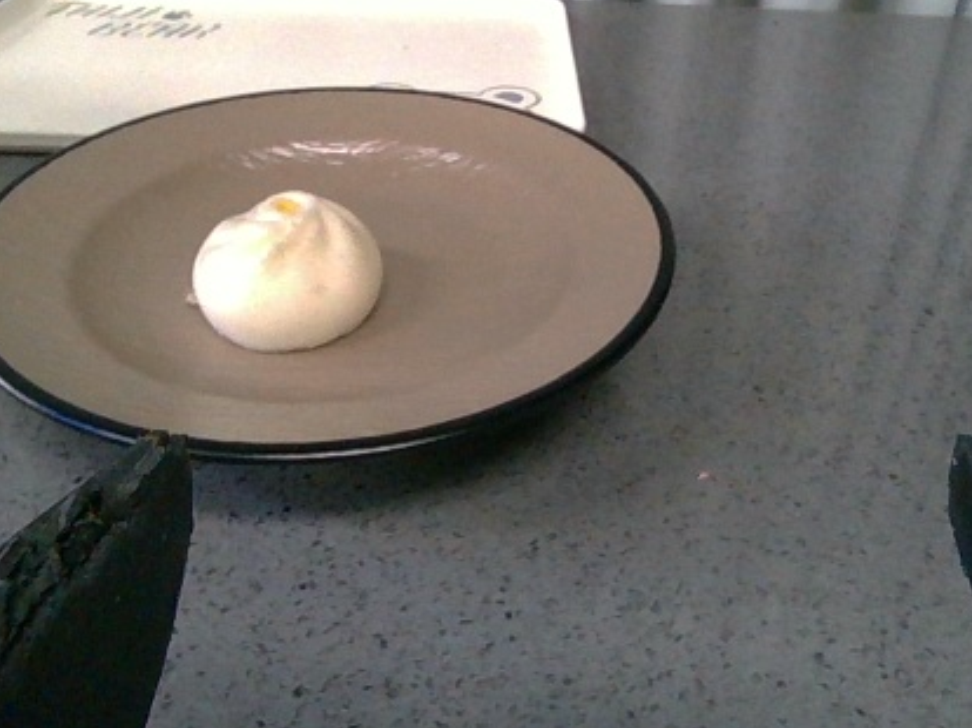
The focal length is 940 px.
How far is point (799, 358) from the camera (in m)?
0.329
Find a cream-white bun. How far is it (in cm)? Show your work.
Location: (289, 273)
Edges: (207, 316), (368, 235)
Size in pixels = sqrt((368 - 207)^2 + (316 - 235)^2) = 180 px
Real size: about 5.5 cm
Distance from the camera = focal length * real size / size in pixels = 940 * 5.5 / 180 = 28.7 cm
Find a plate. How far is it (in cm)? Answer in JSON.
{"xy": [524, 238], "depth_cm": 33.9}
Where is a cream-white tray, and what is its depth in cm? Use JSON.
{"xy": [64, 62], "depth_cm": 58.4}
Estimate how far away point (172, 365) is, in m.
0.280
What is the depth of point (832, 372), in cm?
32.2
